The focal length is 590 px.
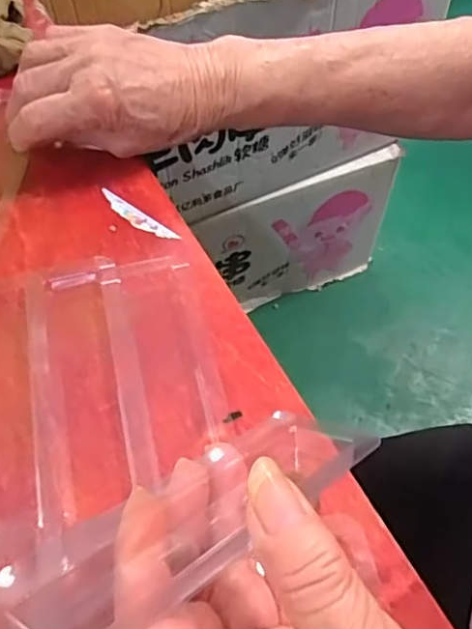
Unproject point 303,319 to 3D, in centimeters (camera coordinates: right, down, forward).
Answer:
(12.5, 0.5, 109.1)

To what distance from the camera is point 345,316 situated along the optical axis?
110.3 centimetres

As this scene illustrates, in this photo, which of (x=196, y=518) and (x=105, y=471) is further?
(x=105, y=471)

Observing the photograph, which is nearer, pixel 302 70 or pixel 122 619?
pixel 122 619

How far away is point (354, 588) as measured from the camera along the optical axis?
0.16 metres

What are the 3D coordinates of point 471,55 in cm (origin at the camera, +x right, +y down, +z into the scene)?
(13.7, -15.1, 32.3)

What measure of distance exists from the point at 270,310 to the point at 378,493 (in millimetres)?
669

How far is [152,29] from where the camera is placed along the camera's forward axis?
0.53m

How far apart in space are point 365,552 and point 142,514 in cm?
10.9

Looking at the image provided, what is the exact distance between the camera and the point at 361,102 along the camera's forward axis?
0.35m

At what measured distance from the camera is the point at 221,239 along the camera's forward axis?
86.5 cm

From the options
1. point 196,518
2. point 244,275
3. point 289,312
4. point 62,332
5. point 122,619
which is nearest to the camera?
point 122,619

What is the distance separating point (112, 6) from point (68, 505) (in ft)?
2.63

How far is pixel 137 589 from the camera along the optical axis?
0.18 m

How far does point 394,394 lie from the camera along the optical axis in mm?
1013

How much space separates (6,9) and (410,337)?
0.88 m

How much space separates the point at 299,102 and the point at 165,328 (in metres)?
0.16

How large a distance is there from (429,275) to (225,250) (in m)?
0.47

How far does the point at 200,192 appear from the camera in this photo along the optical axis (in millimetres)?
750

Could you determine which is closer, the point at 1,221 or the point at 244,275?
the point at 1,221

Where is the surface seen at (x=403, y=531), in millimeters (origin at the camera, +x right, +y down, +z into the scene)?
(117, 149, 424)

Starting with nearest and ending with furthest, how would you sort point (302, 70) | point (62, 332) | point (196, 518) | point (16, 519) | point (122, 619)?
point (122, 619)
point (196, 518)
point (16, 519)
point (62, 332)
point (302, 70)

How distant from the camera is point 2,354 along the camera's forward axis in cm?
29.6
